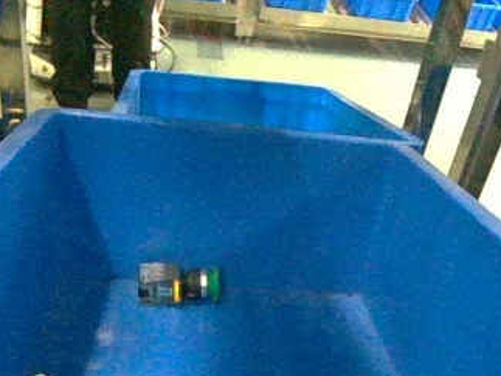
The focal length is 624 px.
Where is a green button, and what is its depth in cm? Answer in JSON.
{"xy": [180, 283], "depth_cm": 60.4}
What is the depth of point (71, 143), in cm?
57.3
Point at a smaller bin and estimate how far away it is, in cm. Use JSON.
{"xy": [247, 100], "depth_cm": 101.3}
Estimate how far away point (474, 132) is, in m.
1.008
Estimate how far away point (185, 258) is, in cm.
63.4
